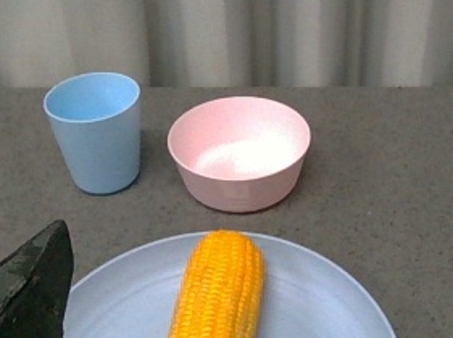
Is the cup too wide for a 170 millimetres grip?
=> no
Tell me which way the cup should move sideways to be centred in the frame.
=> right
